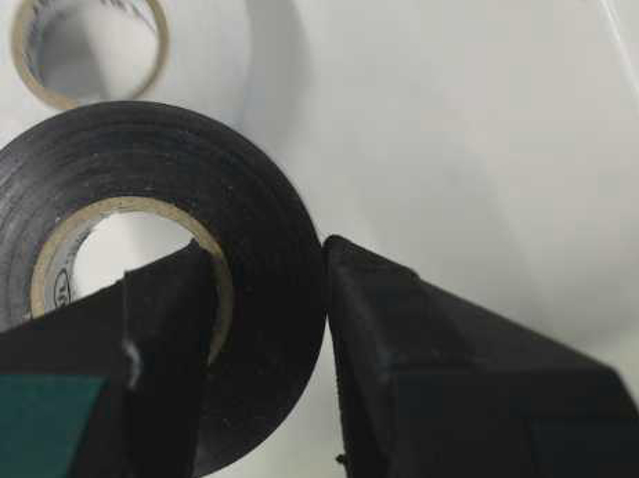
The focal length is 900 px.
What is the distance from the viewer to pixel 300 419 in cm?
22.5

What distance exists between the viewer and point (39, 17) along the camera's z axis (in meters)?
0.214

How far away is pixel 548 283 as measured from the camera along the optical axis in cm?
23.8

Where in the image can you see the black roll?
(136,268)

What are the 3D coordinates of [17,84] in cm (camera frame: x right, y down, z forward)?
(-7.1, -3.6, 20.7)

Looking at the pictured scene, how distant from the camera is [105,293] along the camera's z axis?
4.61 inches

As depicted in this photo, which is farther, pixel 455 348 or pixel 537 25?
pixel 537 25

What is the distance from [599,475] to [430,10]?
18.3 cm

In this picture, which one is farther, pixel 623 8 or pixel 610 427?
pixel 623 8

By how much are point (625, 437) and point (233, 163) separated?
9.3cm

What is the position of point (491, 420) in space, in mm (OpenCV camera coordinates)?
(15, 16, 82)

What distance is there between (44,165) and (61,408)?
87 mm

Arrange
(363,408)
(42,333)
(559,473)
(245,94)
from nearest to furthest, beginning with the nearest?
(559,473)
(42,333)
(363,408)
(245,94)

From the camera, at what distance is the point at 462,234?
0.237m

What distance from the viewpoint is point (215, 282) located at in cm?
15.0

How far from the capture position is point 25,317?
0.156 m

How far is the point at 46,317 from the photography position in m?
0.106

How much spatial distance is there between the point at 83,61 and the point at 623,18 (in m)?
0.145
